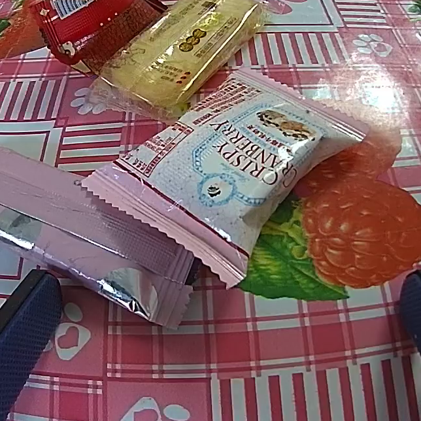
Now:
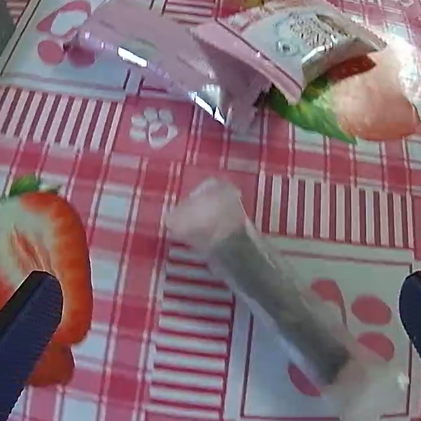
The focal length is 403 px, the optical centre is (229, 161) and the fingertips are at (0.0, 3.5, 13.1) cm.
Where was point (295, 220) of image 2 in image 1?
out of view
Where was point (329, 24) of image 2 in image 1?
[279, 126]
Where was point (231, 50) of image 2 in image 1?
[135, 210]
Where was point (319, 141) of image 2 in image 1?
[292, 310]
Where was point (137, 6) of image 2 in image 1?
[24, 151]
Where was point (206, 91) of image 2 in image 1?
[116, 276]
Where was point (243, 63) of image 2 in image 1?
[154, 229]
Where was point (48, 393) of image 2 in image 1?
out of view
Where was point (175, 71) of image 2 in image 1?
[68, 254]
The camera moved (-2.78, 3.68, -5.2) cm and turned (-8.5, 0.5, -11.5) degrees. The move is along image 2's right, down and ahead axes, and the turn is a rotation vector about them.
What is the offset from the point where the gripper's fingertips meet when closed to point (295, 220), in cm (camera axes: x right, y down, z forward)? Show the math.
In image 1: out of view, so can't triangulate
Estimated depth ≈ 15.0 cm
Right of the camera = (x - centre x) * depth / focal length = (295 - 229) * 15.0 / 403 = 2.5 cm
Down from the camera = (y - centre y) * depth / focal length = (220 - 161) * 15.0 / 403 = 2.2 cm
Offset = (right, down, depth) - fingertips = (2.5, 2.2, 15.0) - (0.0, 3.5, 13.1) = (2.5, -1.3, 1.9) cm
If I closed now, would that point be between the fingertips? no
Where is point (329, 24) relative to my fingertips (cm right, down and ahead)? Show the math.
In image 1: (279, 126)
Lens distortion: too large to triangulate
Estimated depth ≈ 17.3 cm
Right of the camera ≈ 4.6 cm
Down from the camera ≈ -6.3 cm
Offset = (right, down, depth) - fingertips = (4.6, -6.3, 17.3) - (0.0, 3.5, 13.1) = (4.6, -9.8, 4.2) cm
If I closed now, would that point be between the fingertips? no
